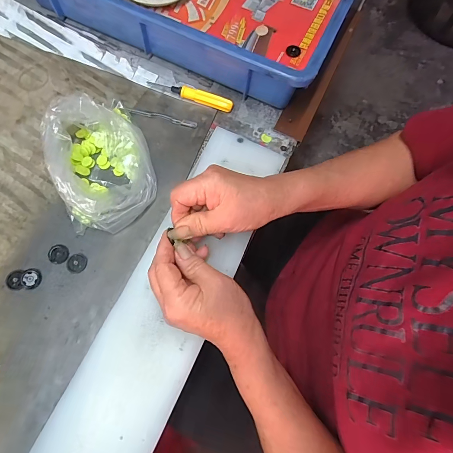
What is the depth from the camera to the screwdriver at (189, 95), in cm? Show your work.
Opposite edges: (147, 81), (233, 108)
True size parallel to the image plane ≈ 11.8 cm
Size in the image = √((233 − 147)² + (108 − 81)²) = 90 px
Focal length ≈ 320 px
Depth = focal length × true size / size in the image = 320 × 11.8 / 90 = 42.0 cm
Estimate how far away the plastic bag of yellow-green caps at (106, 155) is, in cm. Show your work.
Opposite edges: (84, 93), (84, 228)
True size parallel to the image plane ≈ 14.8 cm
Size in the image = 228 − 93 = 135 px
Depth = focal length × true size / size in the image = 320 × 14.8 / 135 = 35.1 cm
